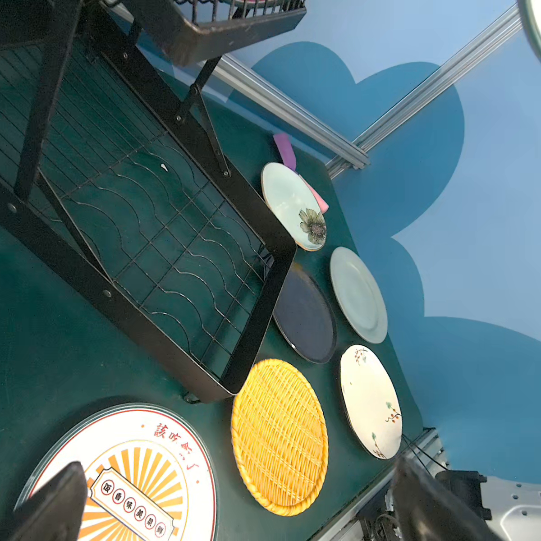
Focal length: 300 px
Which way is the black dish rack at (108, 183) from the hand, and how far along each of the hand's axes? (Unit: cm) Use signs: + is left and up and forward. [15.2, 4.0, 32.6]
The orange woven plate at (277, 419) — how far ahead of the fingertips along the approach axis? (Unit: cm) 24.1
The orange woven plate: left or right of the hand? right
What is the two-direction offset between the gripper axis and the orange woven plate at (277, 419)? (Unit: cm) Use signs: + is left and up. [-5.6, -23.7]
